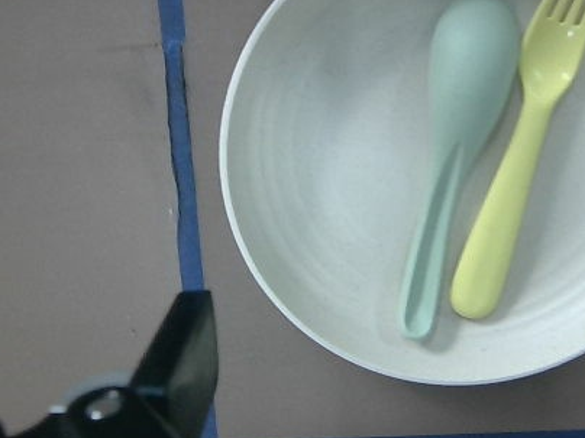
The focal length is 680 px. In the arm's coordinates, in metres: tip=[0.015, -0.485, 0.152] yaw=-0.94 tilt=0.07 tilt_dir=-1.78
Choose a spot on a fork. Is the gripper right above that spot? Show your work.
Fork: pixel (522, 161)
Going straight down, the gripper lands at: (377, 147)
Error right in the image ≈ 0.061 m
Error up in the image ≈ -0.005 m
Image right, in the arm's axes = (cos(yaw), sin(yaw)) = (cos(-0.94), sin(-0.94)) = (0.590, -0.808)
Image up, in the arm's axes = (-sin(yaw), cos(yaw)) = (0.808, 0.590)
Move = error right * image right + error up * image up = 0.061 * (0.590, -0.808) + (-0.005) * (0.808, 0.590) = (0.032, -0.052) m
Goal = tip + move = (0.015, -0.485) + (0.032, -0.052) = (0.047, -0.537) m
Length of the move = sqrt(0.032^2 + (-0.052)^2) = 0.061 m
Lined up (within 0.02 m)? 0.061 >= 0.02, so no
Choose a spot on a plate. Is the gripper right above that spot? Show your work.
Plate: pixel (320, 161)
Going straight down, the gripper lands at: (377, 147)
Error right in the image ≈ -0.024 m
Error up in the image ≈ -0.005 m
Image right, in the arm's axes = (cos(yaw), sin(yaw)) = (cos(-0.94), sin(-0.94)) = (0.590, -0.808)
Image up, in the arm's axes = (-sin(yaw), cos(yaw)) = (0.808, 0.590)
Move = error right * image right + error up * image up = -0.024 * (0.590, -0.808) + (-0.005) * (0.808, 0.590) = (-0.018, 0.016) m
Goal = tip + move = (0.015, -0.485) + (-0.018, 0.016) = (-0.003, -0.469) m
Length of the move = sqrt((-0.018)^2 + 0.016^2) = 0.024 m
Lined up (within 0.02 m)? 0.024 >= 0.02, so no
